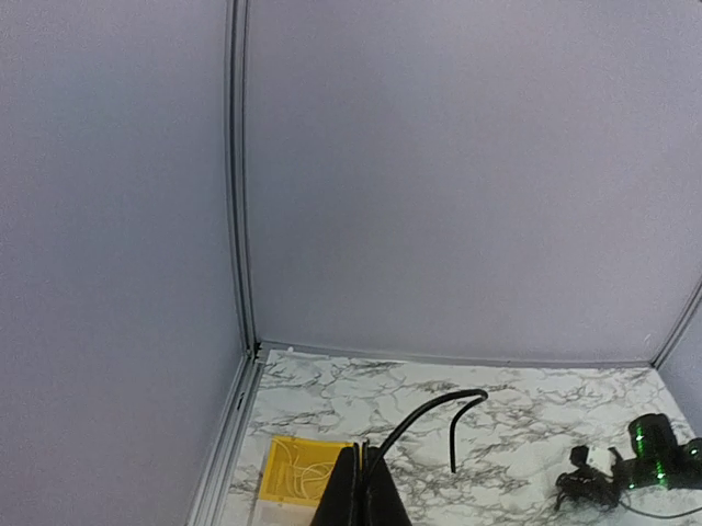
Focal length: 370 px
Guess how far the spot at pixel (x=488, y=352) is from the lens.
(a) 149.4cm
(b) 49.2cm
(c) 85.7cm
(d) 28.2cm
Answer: c
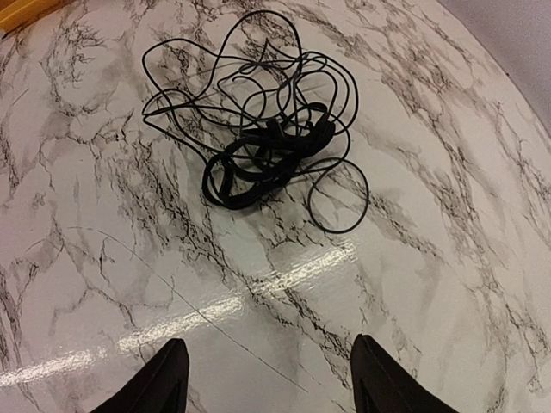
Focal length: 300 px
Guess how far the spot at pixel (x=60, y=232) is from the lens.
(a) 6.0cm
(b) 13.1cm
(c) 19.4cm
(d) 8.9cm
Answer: c
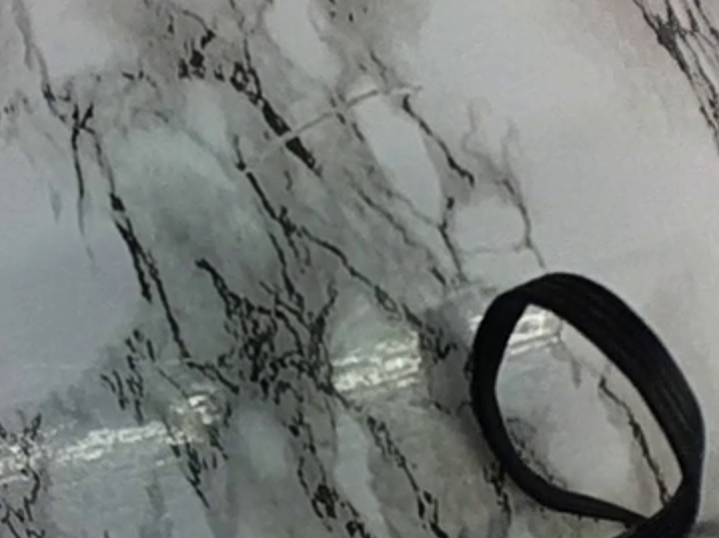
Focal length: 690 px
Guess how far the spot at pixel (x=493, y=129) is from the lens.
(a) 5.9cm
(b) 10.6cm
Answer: b
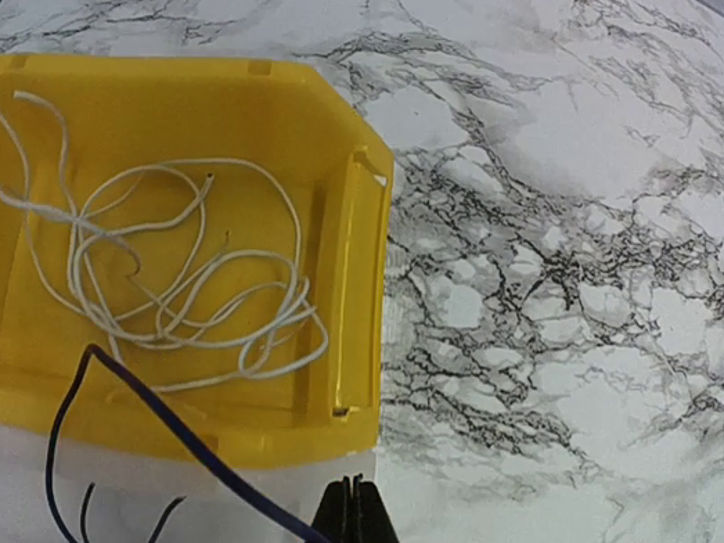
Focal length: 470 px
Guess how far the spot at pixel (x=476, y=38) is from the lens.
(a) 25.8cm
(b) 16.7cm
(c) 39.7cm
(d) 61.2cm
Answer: a
